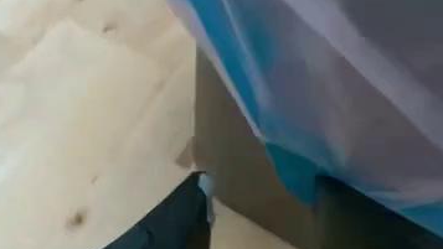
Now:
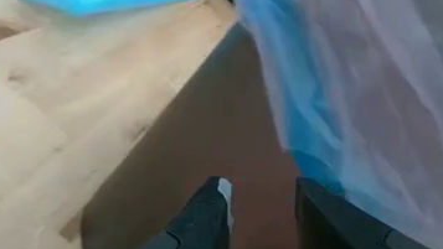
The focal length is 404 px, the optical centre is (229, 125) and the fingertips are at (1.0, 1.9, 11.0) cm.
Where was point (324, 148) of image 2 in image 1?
[295, 135]
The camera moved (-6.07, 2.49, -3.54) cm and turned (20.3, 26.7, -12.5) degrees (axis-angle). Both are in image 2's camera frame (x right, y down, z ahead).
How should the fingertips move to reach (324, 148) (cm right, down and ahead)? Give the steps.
In image 1: (295, 135)
Lens distortion: small
With the camera's turn undone = (295, 135) rotated by (-20.3, -26.7, 12.5) degrees = (77, 285)
Parallax in x = 77 − 324 = -247 px
Pixels from centre = 77 − 229 = -152 px
Depth = (focal length × move right − pixels from centre × move ahead) / parallax = (404 × (-6.07) − (-152) × (-3.54)) / (-247) = (-2452.28 − 538.08) / (-247) = -2990.36 / (-247) = 12.1 cm
Right of the camera = (x − centre x) × depth / focal length = (324 − 229) × 12.1 / 404 = 2.8 cm
Down from the camera = (y − centre y) × depth / focal length = (148 − 125) × 12.1 / 404 = 0.7 cm
From the fingertips = (right, down, depth) − fingertips = (2.8, 0.7, 12.1) − (1.0, 1.9, 11.0) = (1.8, -1.2, 1.1) cm
Would closing now pinch that exact spot? no
